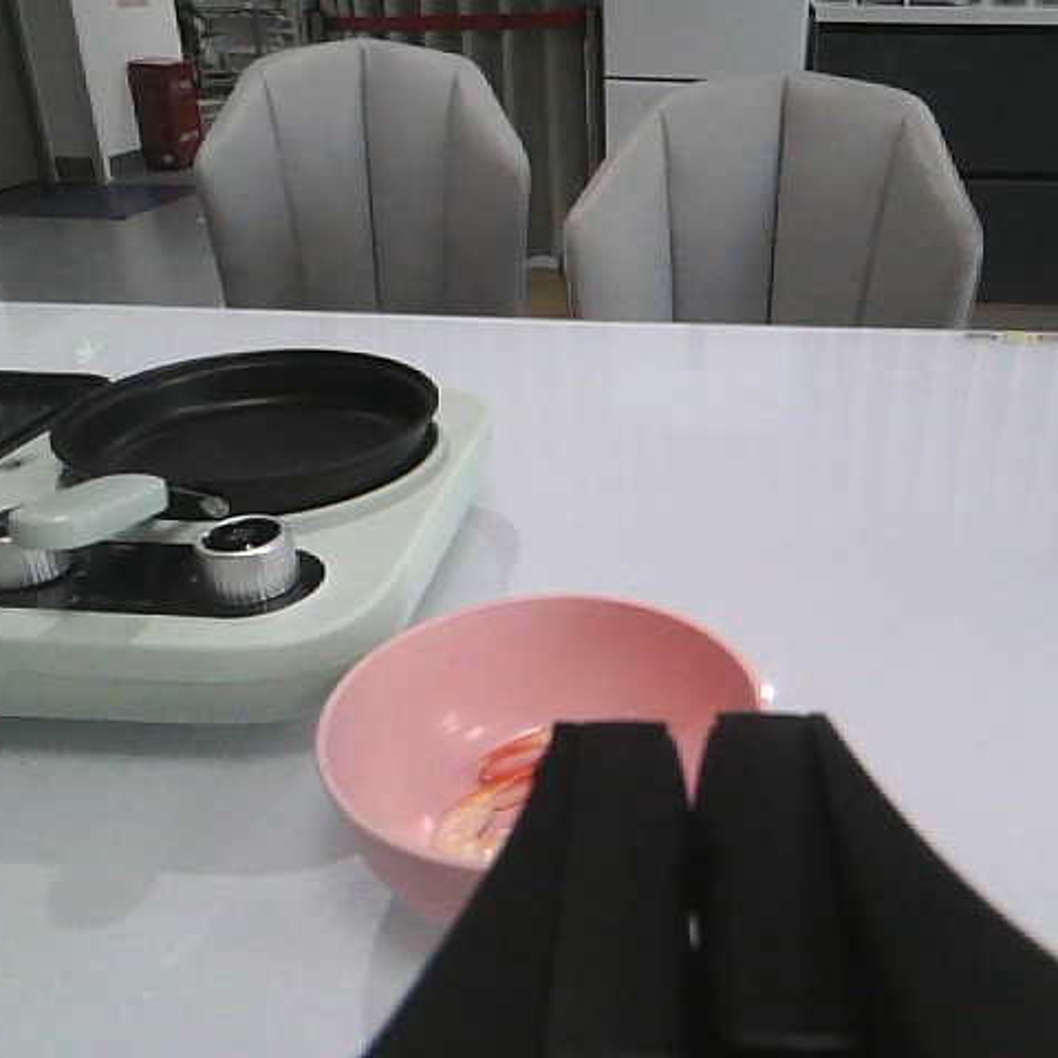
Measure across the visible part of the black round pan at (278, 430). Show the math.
Physical size ≈ 16.1 cm
Edges: (51, 432), (428, 432)
Size in pixels = 428 - 51 = 377 px
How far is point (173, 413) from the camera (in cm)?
53.5
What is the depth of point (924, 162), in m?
1.229
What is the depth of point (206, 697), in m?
0.371
